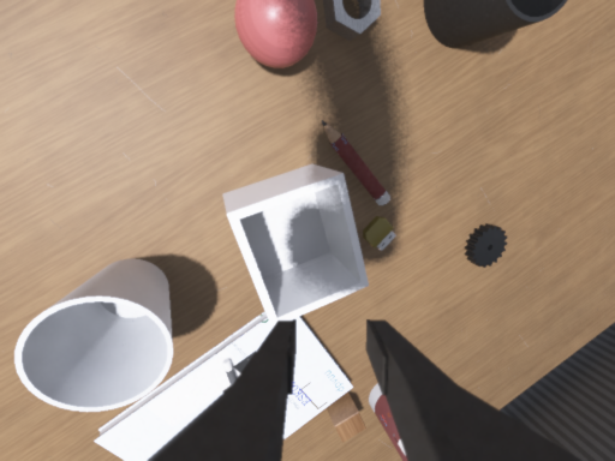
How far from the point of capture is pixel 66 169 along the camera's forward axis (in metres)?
0.223

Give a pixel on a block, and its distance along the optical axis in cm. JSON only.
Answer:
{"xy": [346, 417], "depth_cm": 34.6}

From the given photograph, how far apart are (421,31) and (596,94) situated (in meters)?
0.251

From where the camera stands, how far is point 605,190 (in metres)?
0.408

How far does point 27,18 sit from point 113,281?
177 millimetres

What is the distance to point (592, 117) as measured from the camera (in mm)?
362

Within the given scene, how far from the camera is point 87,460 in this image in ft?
0.977

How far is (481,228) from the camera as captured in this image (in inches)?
14.07

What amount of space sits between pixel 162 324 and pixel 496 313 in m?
0.423

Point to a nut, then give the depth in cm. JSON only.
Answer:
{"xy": [346, 24], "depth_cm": 23.1}

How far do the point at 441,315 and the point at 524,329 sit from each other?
166mm

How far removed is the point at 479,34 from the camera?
246 mm

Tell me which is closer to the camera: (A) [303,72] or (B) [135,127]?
(B) [135,127]

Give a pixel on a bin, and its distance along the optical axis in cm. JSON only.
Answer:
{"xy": [298, 239], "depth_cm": 29.2}

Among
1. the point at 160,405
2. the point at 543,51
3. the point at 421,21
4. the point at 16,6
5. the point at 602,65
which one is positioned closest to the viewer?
the point at 16,6

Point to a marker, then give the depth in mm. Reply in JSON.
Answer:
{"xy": [356, 165], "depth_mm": 275}

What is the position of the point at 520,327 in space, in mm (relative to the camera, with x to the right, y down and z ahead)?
(312, 142, 442)

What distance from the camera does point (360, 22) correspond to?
0.767 ft

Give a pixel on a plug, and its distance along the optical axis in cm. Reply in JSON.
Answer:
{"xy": [378, 233], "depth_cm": 30.8}

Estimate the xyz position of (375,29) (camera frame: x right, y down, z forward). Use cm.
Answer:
(5.8, -17.2, 25.8)

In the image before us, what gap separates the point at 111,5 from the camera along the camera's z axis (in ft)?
0.667

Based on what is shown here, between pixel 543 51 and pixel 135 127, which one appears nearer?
pixel 135 127

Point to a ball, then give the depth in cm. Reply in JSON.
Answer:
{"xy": [276, 29], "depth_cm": 18.9}
